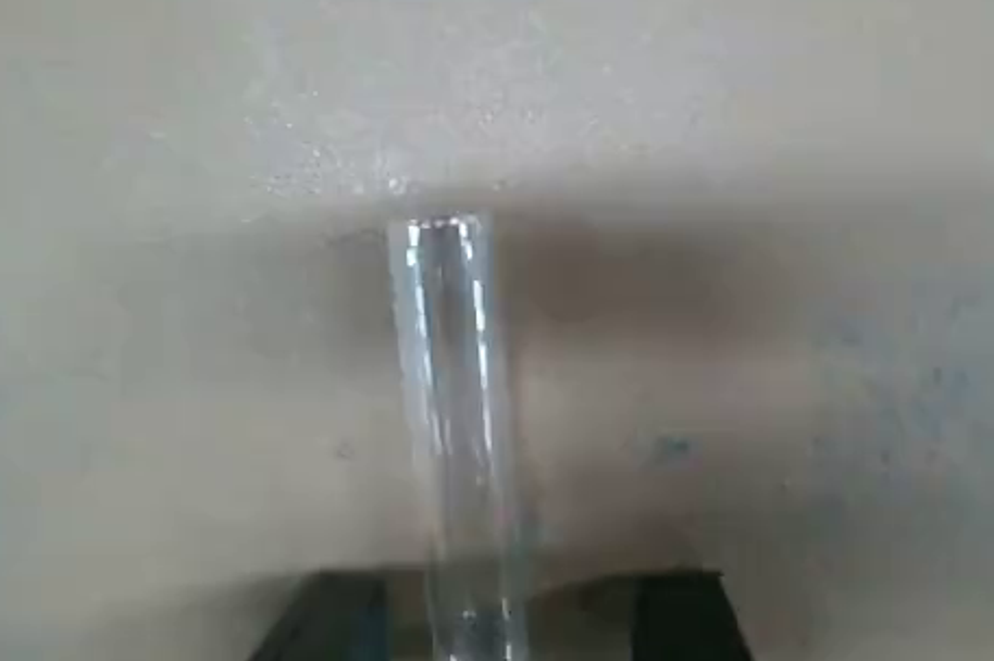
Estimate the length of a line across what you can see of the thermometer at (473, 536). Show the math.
Real size ≈ 1.7 cm
Edge pixels: (432, 541), (518, 531)
Size in pixels = √((518 − 432)² + (541 − 531)²) = 87 px
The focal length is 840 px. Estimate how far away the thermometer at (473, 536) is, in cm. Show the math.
Distance = focal length × real size / size in pixels = 840 × 1.7 / 87 = 16.4 cm
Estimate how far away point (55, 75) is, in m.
0.146
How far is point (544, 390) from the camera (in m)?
0.156
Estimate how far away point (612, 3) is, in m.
0.146
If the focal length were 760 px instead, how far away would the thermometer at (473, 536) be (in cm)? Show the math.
Distance = focal length × real size / size in pixels = 760 × 1.7 / 87 = 14.9 cm
